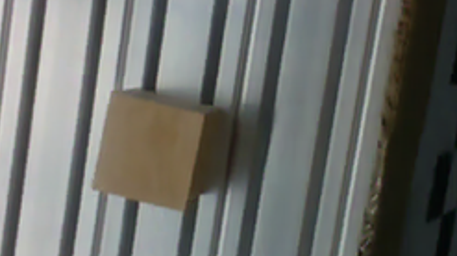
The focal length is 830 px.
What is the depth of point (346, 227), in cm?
54.6
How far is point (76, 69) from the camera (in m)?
0.553
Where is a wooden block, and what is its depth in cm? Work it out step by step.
Location: (161, 156)
Opposite edges: (152, 202), (173, 100)
Size in the image = sqrt((173 - 152)^2 + (202 - 100)^2) = 104 px
Actual size ≈ 6.2 cm
Depth = focal length * actual size / size in the image = 830 * 6.2 / 104 = 49.5 cm
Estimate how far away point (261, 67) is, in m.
0.542
